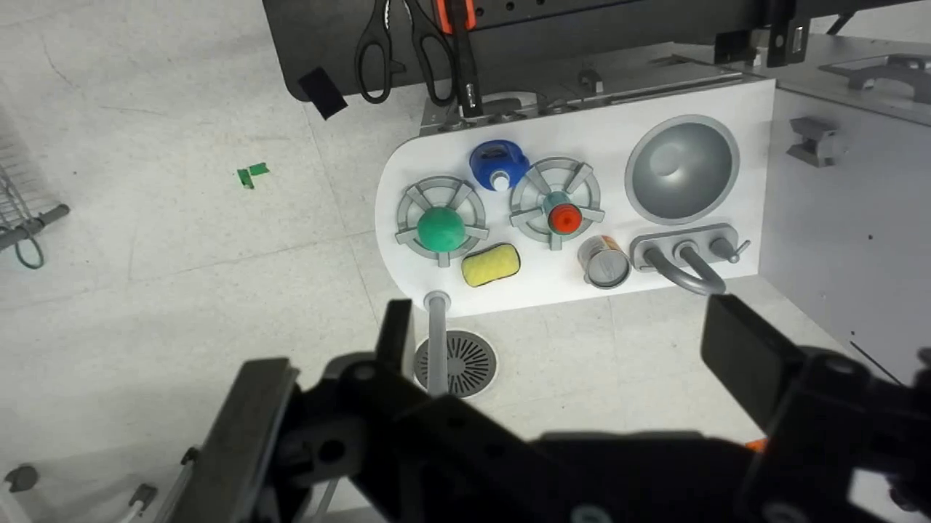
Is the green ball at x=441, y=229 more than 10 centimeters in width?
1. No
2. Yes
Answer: 1
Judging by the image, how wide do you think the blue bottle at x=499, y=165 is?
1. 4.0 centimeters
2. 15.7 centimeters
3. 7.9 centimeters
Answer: 3
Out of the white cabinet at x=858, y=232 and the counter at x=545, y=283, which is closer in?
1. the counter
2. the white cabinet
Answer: 2
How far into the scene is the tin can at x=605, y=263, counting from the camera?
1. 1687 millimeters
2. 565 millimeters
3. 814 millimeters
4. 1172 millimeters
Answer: 3
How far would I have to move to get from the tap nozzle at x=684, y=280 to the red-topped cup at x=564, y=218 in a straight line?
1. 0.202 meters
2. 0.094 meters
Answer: 1
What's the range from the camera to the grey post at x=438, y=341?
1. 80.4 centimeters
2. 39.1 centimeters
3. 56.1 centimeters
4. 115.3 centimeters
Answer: 1
